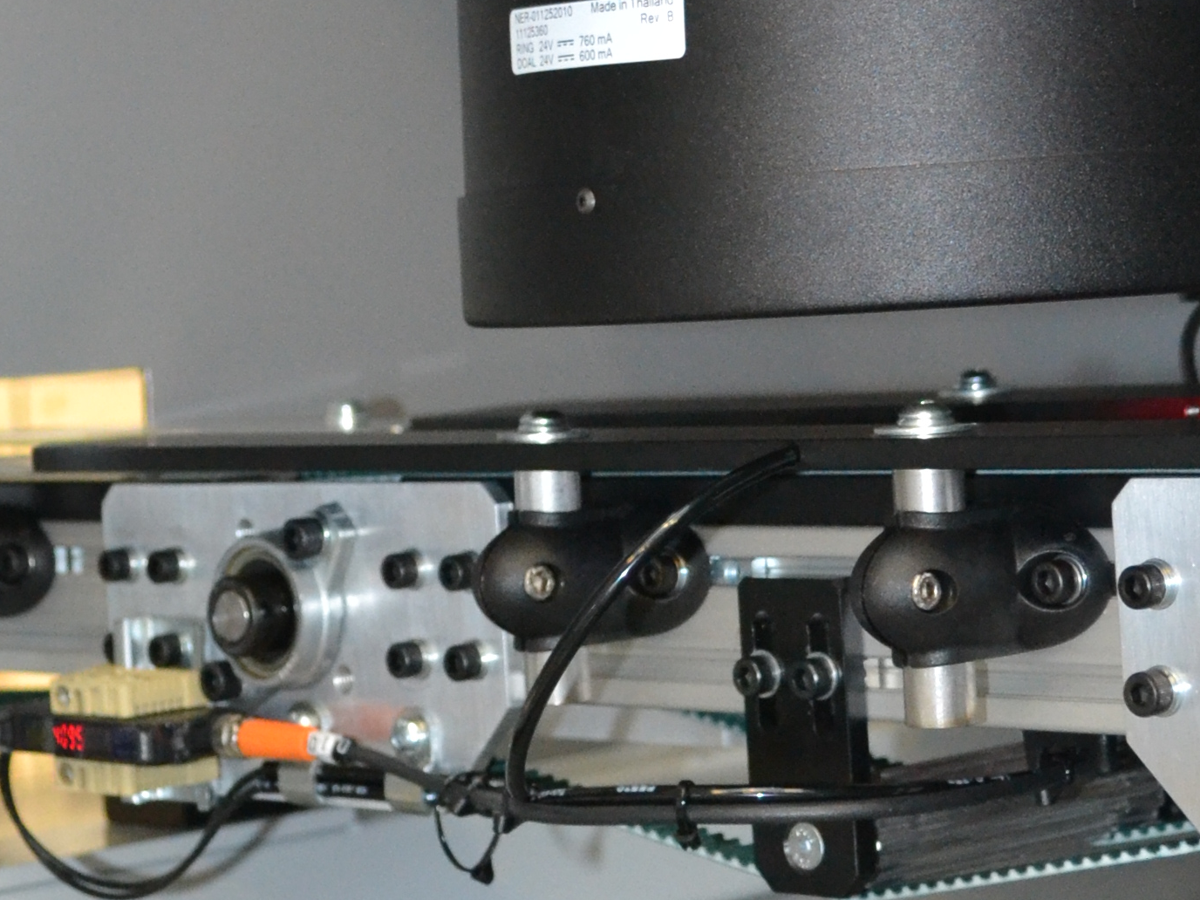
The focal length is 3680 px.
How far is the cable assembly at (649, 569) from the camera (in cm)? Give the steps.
Endpoints: (518, 707), (981, 707)
Real size: about 8.9 cm
Size in the image = 981 - 518 = 463 px
Distance = focal length * real size / size in the image = 3680 * 8.9 / 463 = 70.7 cm
